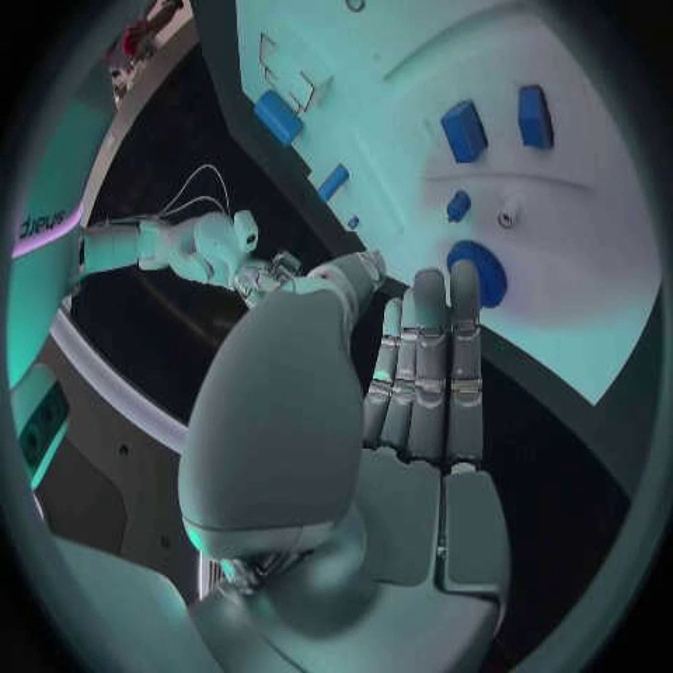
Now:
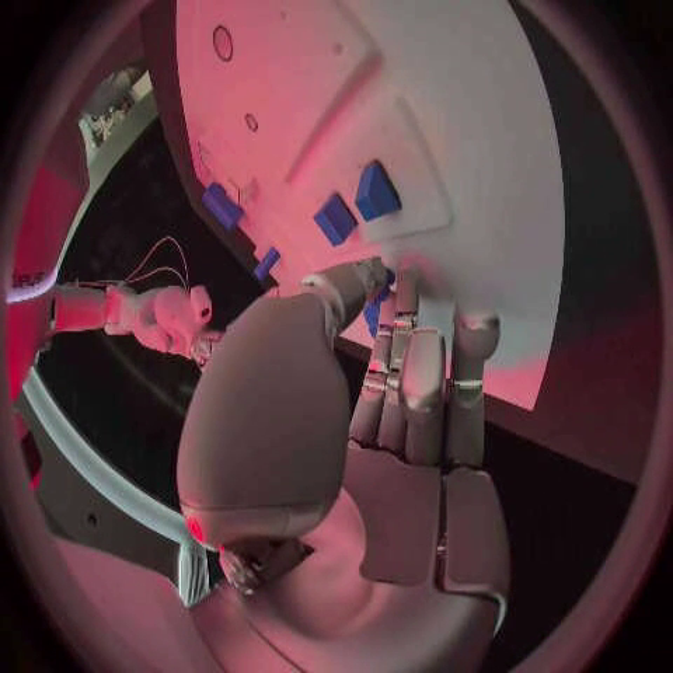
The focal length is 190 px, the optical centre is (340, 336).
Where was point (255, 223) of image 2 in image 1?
[320, 137]
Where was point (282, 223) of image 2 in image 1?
[363, 135]
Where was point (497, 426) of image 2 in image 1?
[547, 410]
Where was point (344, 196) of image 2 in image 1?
[480, 110]
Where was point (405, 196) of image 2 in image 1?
[560, 138]
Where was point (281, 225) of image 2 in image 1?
[360, 137]
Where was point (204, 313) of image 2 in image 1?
[249, 240]
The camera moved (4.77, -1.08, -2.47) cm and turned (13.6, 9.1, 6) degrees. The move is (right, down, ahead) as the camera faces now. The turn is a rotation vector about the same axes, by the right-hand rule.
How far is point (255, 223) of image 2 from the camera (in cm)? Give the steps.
Match in image 1: (320, 137)
Lens distortion: too large to triangulate
Depth by eye: about 24.1 cm
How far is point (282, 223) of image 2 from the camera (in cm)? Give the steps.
Match in image 1: (363, 135)
Lens distortion: too large to triangulate
Depth by eye: about 19.4 cm
